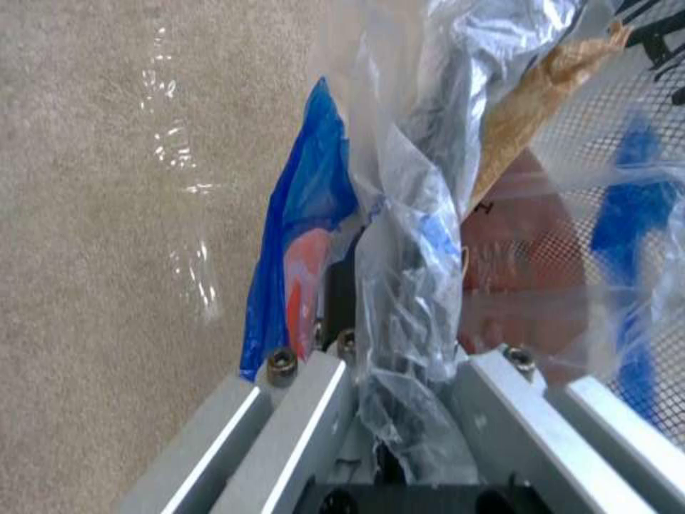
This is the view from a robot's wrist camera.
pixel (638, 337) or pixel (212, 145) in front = pixel (638, 337)
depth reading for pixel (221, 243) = 40.0 centimetres
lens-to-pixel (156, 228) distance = 37.2 centimetres
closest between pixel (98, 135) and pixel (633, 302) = pixel (633, 302)
